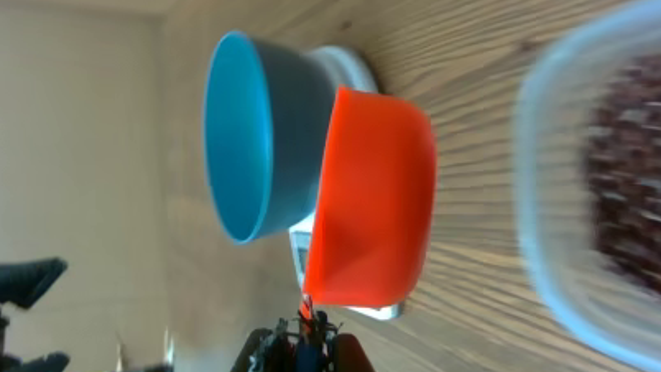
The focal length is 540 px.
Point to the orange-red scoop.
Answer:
(374, 206)

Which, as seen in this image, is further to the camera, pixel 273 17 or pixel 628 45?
pixel 273 17

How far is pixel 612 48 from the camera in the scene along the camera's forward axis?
18.5cm

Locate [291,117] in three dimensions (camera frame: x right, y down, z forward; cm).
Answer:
(-2.6, -4.7, 36.2)

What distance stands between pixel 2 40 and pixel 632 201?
1.111 metres

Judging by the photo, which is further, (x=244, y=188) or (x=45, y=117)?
(x=45, y=117)

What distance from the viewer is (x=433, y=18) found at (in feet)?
1.178

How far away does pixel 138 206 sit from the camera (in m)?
1.123

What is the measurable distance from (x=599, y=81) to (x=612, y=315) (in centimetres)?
12.1

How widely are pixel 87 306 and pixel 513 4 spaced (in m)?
1.039

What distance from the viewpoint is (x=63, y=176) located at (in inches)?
41.37

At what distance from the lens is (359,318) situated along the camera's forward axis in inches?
18.42

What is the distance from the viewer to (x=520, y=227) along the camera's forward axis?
11.99 inches

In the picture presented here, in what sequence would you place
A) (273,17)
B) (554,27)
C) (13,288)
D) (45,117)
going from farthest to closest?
(45,117), (273,17), (13,288), (554,27)

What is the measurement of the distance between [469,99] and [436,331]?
0.161 m

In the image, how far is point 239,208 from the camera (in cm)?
47.3

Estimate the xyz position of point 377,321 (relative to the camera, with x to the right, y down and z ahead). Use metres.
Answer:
(0.038, 0.110, 0.441)

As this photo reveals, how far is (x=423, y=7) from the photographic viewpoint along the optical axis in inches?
14.46
